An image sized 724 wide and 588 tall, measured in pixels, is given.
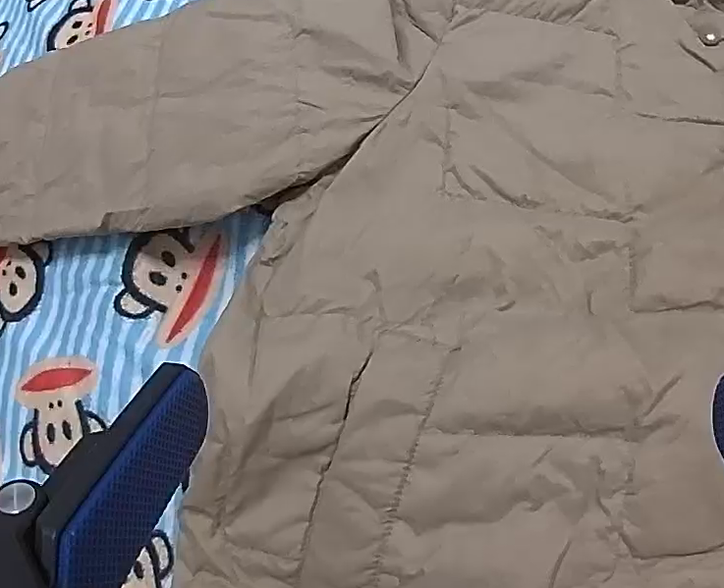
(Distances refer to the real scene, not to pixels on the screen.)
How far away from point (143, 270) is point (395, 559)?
0.23 m

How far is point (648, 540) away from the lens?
0.782 feet

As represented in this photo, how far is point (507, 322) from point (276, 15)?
0.24m

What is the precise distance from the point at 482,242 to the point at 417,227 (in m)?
0.04

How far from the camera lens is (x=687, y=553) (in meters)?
0.23

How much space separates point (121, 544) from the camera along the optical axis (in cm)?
8.9

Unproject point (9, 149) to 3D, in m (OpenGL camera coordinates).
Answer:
(-0.273, 0.096, -0.397)

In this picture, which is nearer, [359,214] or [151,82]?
[359,214]

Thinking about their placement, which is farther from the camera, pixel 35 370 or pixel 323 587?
pixel 35 370

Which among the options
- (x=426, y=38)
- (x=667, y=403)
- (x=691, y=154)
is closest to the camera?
(x=667, y=403)

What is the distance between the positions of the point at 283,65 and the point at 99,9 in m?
0.21

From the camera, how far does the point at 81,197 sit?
0.36 meters

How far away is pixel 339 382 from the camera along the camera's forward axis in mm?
292

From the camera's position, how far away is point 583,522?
0.25 meters

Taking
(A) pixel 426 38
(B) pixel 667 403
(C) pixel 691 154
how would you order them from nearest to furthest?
(B) pixel 667 403 < (C) pixel 691 154 < (A) pixel 426 38

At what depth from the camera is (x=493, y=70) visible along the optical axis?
0.33 meters

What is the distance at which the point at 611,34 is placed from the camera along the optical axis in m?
0.33

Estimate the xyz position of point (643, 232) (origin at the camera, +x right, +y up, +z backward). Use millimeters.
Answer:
(148, 30, -293)

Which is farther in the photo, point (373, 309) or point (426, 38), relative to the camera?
point (426, 38)

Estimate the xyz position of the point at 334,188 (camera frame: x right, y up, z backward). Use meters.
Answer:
(-0.016, 0.057, -0.330)

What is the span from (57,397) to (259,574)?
6.82 inches

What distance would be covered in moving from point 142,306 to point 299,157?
13.7 cm

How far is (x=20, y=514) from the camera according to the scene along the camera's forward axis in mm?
76
